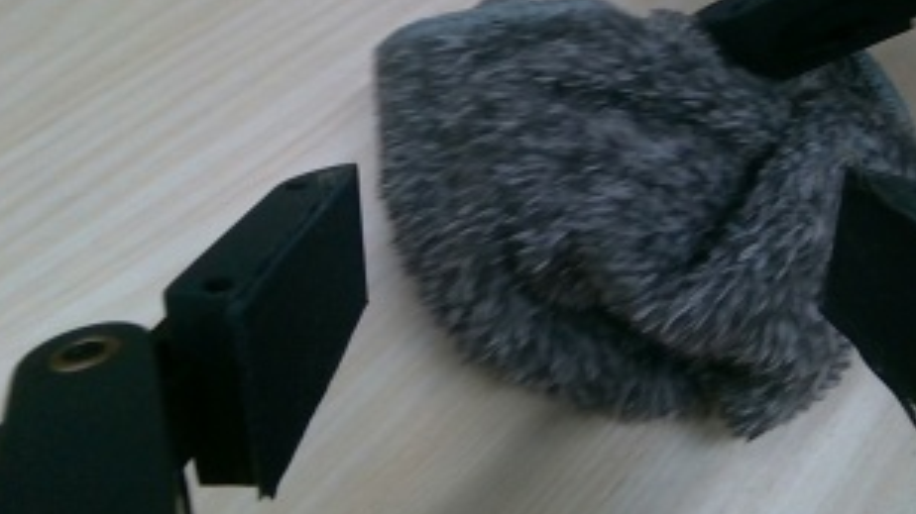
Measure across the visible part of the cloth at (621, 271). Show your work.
Physical span ≈ 9.6 cm
Edges: (594, 410), (673, 14)
Span in pixels = √((673 - 594)² + (410 - 14)²) = 404 px
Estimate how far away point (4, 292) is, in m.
0.160
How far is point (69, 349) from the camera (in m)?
0.065
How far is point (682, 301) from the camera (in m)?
0.128
